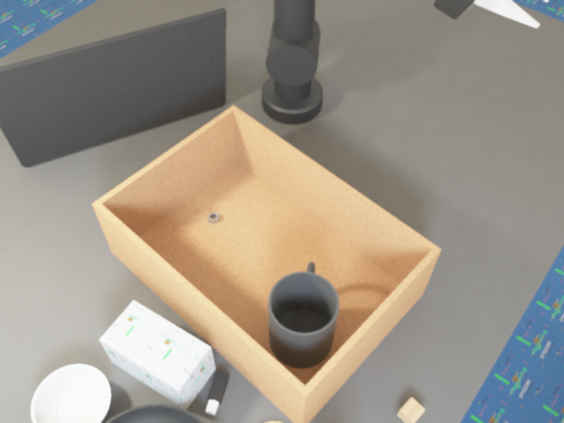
The spot at (292, 47) is more remote from the camera than the bowl at (71, 397) by 166mm.
The direct distance between the plug at (217, 391) and the block at (411, 411) works out to 243mm.
From where the picture was taken, the block at (411, 411) is about 734mm away.
For the spot at (126, 235) versus the spot at (260, 258), the deeper object is the spot at (260, 258).
The straight-line distance between the bowl at (71, 397) and the mug at (302, 314) is 315mm.
Judging by eye, the plug at (217, 391) is 754mm from the camera.
The mug at (302, 314) has a depth from the camera of 826mm.
The depth at the spot at (142, 323) is 745mm.
